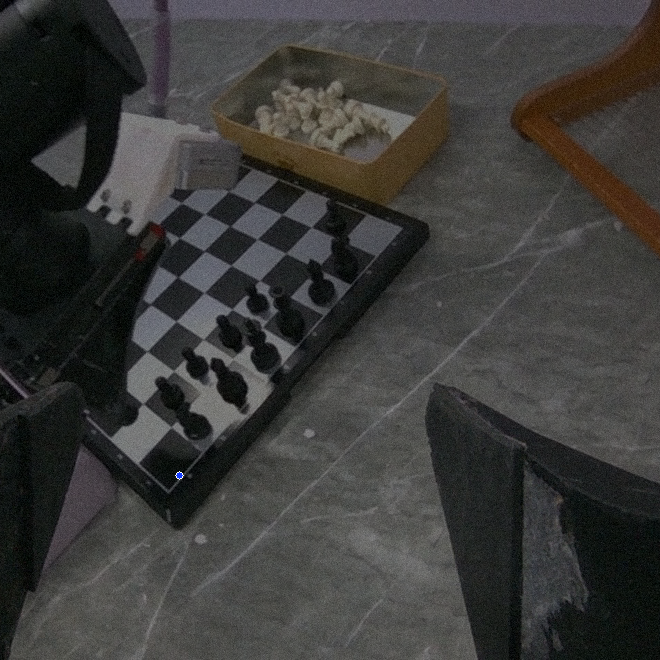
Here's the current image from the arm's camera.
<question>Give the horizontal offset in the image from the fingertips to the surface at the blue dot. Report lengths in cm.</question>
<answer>5.6 to the left</answer>
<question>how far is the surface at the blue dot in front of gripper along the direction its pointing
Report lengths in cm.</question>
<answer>9.0</answer>
